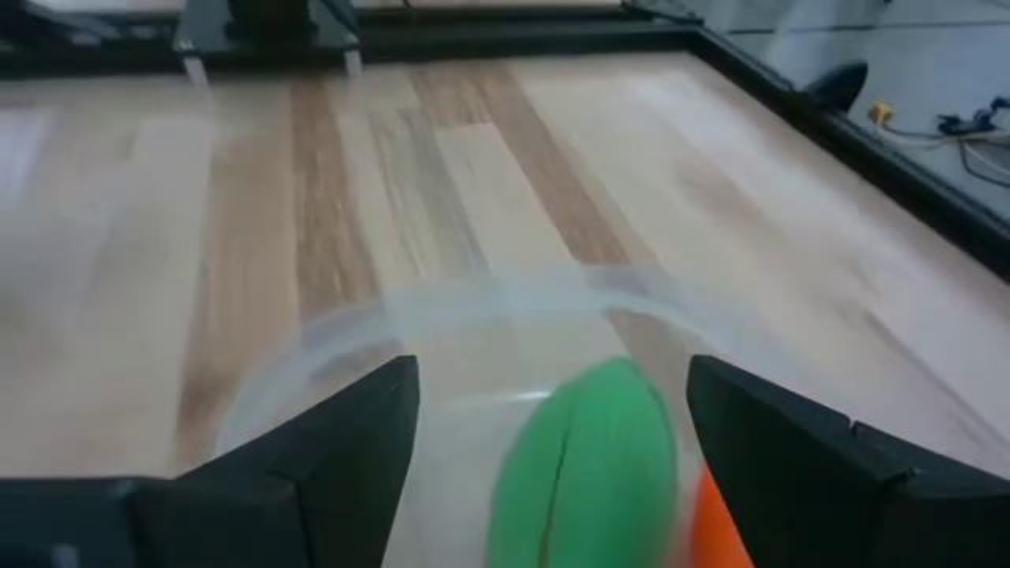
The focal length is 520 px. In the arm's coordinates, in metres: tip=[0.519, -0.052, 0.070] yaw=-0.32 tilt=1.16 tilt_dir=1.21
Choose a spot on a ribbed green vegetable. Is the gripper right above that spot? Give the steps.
Ribbed green vegetable: pixel (587, 482)
Spot straight below the gripper: (531, 464)
Gap right in the image ≈ 0.014 m
Gap up in the image ≈ -0.006 m
Image right, in the arm's axes = (cos(yaw), sin(yaw)) = (cos(-0.32), sin(-0.32)) = (0.949, -0.315)
Image up, in the arm's axes = (-sin(yaw), cos(yaw)) = (0.315, 0.949)
Move = gap right × image right + gap up × image up = 0.014 × (0.949, -0.315) + (-0.006) × (0.315, 0.949) = (0.011, -0.010) m
New position = tip + move = (0.519, -0.052) + (0.011, -0.010) = (0.530, -0.062) m
Length of the move = √(0.011² + (-0.010)²) = 0.015 m
Lined up (within 0.02 m)? 0.015 < 0.02, so yes
